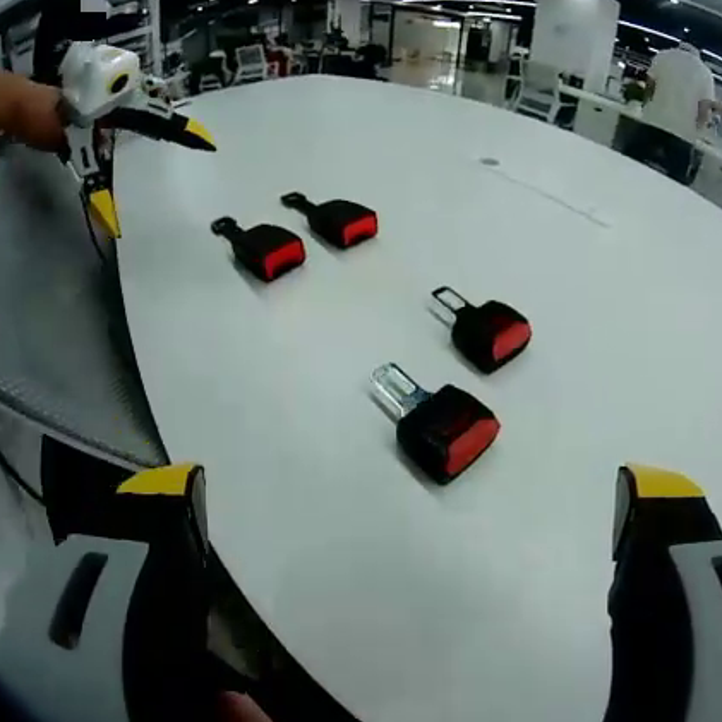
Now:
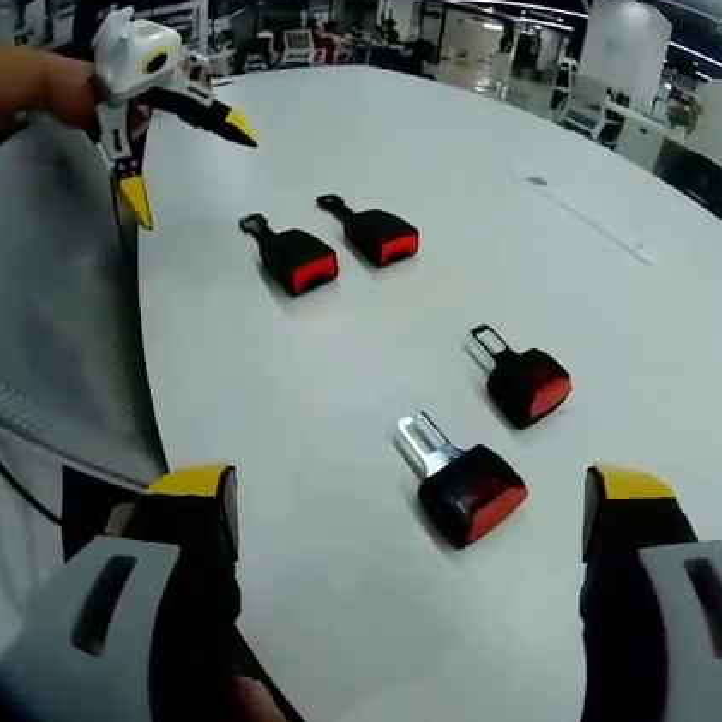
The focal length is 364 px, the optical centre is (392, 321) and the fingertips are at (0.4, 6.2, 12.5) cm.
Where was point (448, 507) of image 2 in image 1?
[425, 444]
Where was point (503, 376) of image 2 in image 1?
[465, 328]
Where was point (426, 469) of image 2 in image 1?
[399, 413]
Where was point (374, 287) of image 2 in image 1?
[340, 267]
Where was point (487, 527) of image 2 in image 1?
[465, 461]
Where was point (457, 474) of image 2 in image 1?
[429, 414]
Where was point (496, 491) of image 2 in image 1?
[468, 423]
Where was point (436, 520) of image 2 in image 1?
[415, 458]
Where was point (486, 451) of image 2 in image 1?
[454, 390]
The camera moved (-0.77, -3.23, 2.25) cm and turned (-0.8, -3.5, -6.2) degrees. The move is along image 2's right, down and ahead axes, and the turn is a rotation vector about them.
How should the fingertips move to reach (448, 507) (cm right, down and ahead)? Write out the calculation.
Same point in image 1: (425, 444)
Lens distortion: too large to triangulate
Estimated depth ≈ 17.8 cm
Right of the camera ≈ 3.0 cm
Down from the camera ≈ 10.1 cm
From the fingertips = (right, down, depth) − fingertips = (3.0, 10.1, 17.8) − (0.4, 6.2, 12.5) = (2.6, 3.9, 5.3) cm
Is that point where the fingertips would close? no
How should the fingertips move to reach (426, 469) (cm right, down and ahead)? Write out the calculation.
Same point in image 1: (399, 413)
Lens distortion: too large to triangulate
Estimated depth ≈ 21.0 cm
Right of the camera ≈ 2.1 cm
Down from the camera ≈ 9.1 cm
From the fingertips = (right, down, depth) − fingertips = (2.1, 9.1, 21.0) − (0.4, 6.2, 12.5) = (1.7, 2.9, 8.5) cm
Is that point where the fingertips would close? no
